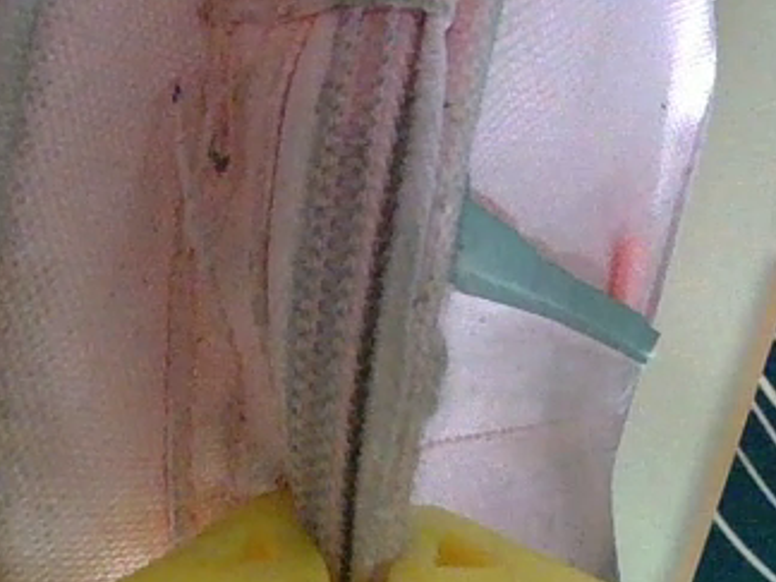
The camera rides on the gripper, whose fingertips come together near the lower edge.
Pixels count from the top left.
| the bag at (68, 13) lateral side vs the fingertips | left |
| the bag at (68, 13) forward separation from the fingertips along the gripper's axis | 16 millimetres |
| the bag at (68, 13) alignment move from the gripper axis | 25 millimetres left; 50 millimetres up |
